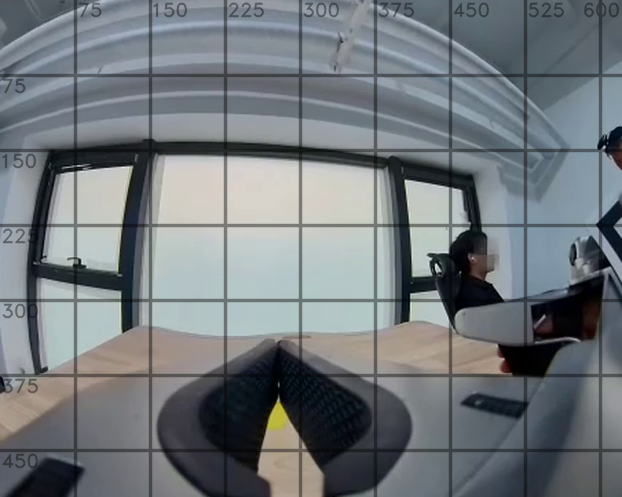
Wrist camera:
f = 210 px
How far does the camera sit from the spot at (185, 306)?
Its depth is about 102.3 centimeters.
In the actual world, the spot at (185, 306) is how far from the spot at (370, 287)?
I'd say 113.0 centimeters.
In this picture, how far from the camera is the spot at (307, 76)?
The spot at (307, 76) sits about 87.9 centimeters away.
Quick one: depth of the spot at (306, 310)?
Somewhere near 120.7 centimeters.
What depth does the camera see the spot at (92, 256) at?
It's 84.7 centimeters away.
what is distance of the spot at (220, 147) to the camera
That's 107.8 centimeters.
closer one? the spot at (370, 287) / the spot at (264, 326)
The spot at (264, 326) is nearer the lens.
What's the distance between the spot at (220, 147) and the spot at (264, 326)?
Just about 109.6 centimeters.
